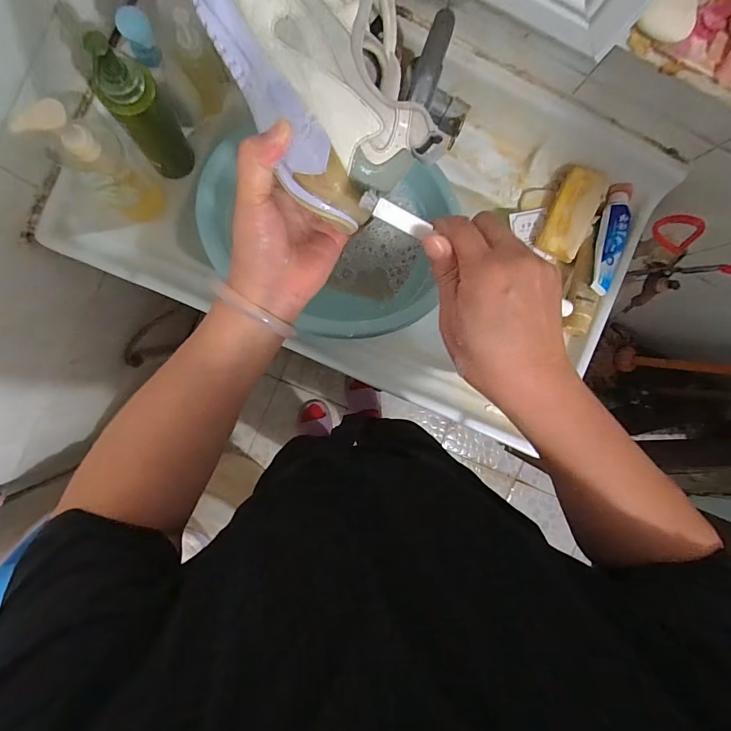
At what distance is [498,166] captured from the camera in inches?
25.50

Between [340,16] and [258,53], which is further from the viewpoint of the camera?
[258,53]

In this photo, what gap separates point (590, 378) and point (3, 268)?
55.83 inches

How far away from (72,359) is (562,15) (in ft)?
2.92

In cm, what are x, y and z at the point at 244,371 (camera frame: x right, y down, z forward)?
(-9.0, 0.5, 30.7)

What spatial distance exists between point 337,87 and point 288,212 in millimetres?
88

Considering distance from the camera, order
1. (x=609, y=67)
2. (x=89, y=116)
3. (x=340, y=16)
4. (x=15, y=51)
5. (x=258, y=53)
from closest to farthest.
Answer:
(x=340, y=16), (x=258, y=53), (x=15, y=51), (x=609, y=67), (x=89, y=116)

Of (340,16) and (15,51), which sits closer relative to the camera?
(340,16)

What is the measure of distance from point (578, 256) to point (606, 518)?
46.2 cm

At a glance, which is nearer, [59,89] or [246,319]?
[246,319]

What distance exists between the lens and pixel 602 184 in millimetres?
612

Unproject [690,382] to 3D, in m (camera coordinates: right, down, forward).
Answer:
(1.075, 0.058, 1.366)

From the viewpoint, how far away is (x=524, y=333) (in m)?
0.24

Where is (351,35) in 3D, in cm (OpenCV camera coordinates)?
(-0.8, -19.1, 23.9)

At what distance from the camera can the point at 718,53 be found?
341mm

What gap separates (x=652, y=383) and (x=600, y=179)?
116.8cm

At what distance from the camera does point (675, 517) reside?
295 mm

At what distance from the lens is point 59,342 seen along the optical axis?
0.73m

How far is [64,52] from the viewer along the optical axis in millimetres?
505

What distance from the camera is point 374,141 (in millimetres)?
253

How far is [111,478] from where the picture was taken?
0.29 meters

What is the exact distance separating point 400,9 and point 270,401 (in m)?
1.07

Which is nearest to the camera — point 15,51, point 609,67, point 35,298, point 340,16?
point 340,16
